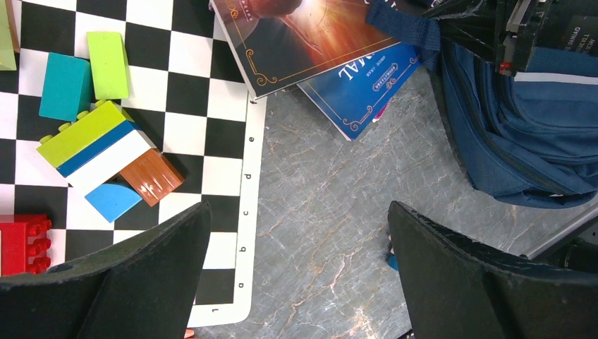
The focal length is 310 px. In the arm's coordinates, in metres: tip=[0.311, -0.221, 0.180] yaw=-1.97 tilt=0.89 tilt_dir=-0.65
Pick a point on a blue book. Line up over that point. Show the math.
Blue book: at (352, 91)
Spot straight below the gripper: (254, 184)
Error right in the picture ≈ 0.092 m
Error up in the picture ≈ 0.091 m
Picture right, in the arm's axes = (cos(yaw), sin(yaw)) = (cos(-1.97), sin(-1.97)) = (-0.389, -0.921)
Picture up, in the arm's axes = (-sin(yaw), cos(yaw)) = (0.921, -0.389)
Move = error right * picture right + error up * picture up = 0.092 * (-0.389, -0.921) + 0.091 * (0.921, -0.389) = (0.048, -0.120) m
Goal = tip + move = (0.311, -0.221) + (0.048, -0.120) = (0.359, -0.341) m
Length of the move = sqrt(0.048^2 + (-0.120)^2) = 0.129 m
Lined up to begin with (within 0.02 m)? 0.129 >= 0.02, so no
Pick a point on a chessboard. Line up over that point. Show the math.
Chessboard: at (192, 109)
Spot straight below the gripper: (254, 184)
Error right in the picture ≈ -0.057 m
Error up in the picture ≈ 0.074 m
Picture right, in the arm's axes = (cos(yaw), sin(yaw)) = (cos(-1.97), sin(-1.97)) = (-0.389, -0.921)
Picture up, in the arm's axes = (-sin(yaw), cos(yaw)) = (0.921, -0.389)
Move = error right * picture right + error up * picture up = -0.057 * (-0.389, -0.921) + 0.074 * (0.921, -0.389) = (0.090, 0.024) m
Goal = tip + move = (0.311, -0.221) + (0.090, 0.024) = (0.401, -0.197) m
Length of the move = sqrt(0.090^2 + 0.024^2) = 0.093 m
Lined up to begin with (within 0.02 m)? 0.093 >= 0.02, so no
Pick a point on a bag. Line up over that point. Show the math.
Bag: at (524, 116)
Spot straight below the gripper: (254, 184)
Error right in the picture ≈ 0.275 m
Error up in the picture ≈ 0.067 m
Picture right, in the arm's axes = (cos(yaw), sin(yaw)) = (cos(-1.97), sin(-1.97)) = (-0.389, -0.921)
Picture up, in the arm's axes = (-sin(yaw), cos(yaw)) = (0.921, -0.389)
Move = error right * picture right + error up * picture up = 0.275 * (-0.389, -0.921) + 0.067 * (0.921, -0.389) = (-0.045, -0.279) m
Goal = tip + move = (0.311, -0.221) + (-0.045, -0.279) = (0.266, -0.500) m
Length of the move = sqrt((-0.045)^2 + (-0.279)^2) = 0.283 m
Lined up to begin with (within 0.02 m)? 0.283 >= 0.02, so no
